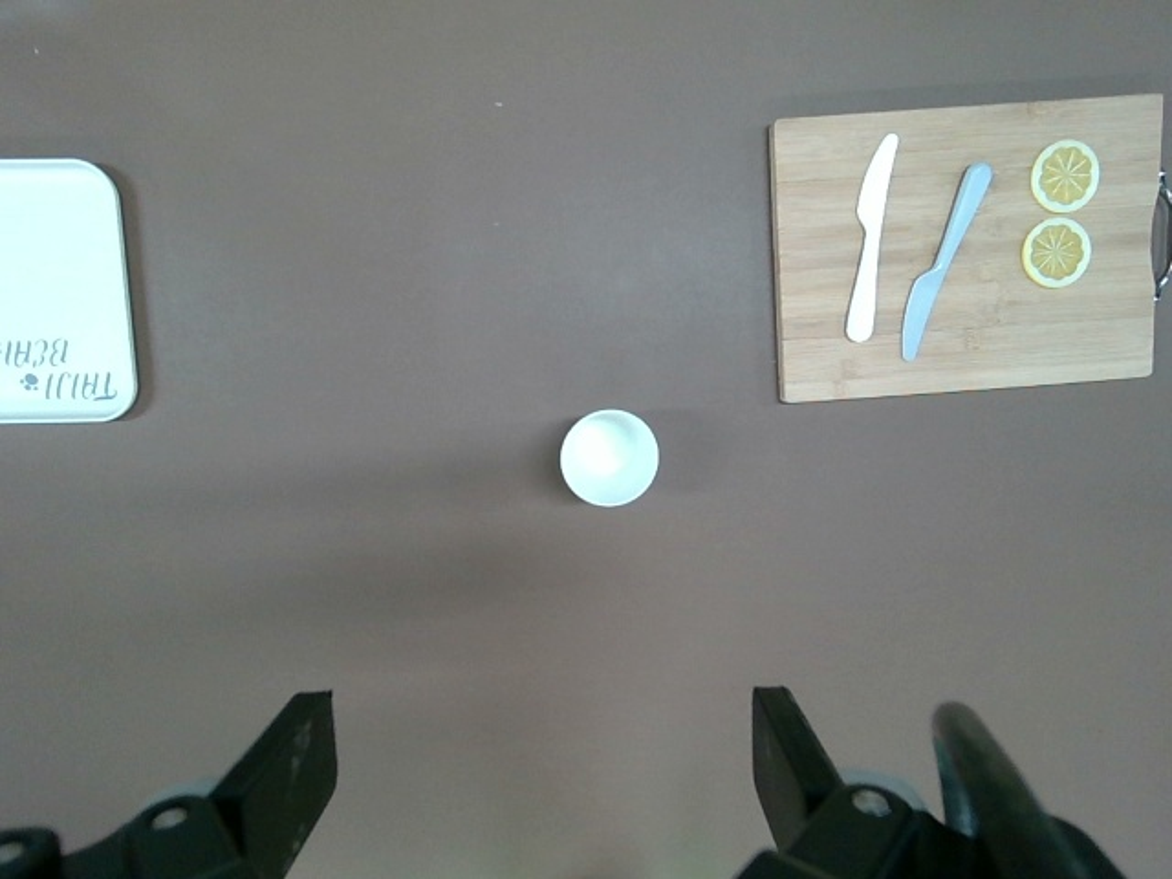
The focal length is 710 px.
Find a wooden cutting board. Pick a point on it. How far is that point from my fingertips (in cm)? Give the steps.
Where the fingertips would meet: pixel (543, 700), depth ≈ 16.4 cm
Wooden cutting board: pixel (1002, 330), depth ≈ 62.0 cm
Forward = object depth - fingertip depth = 62.0 - 16.4 = 45.6 cm
Right of the fingertips ≈ 37.4 cm
Down from the fingertips ≈ -15.8 cm
Distance = sqrt(forward^2 + right^2 + down^2) = sqrt(45.6^2 + 37.4^2 + (-15.8)^2) = 61.1 cm
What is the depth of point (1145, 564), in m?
0.659
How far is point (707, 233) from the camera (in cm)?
61.3
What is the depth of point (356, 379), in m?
0.623
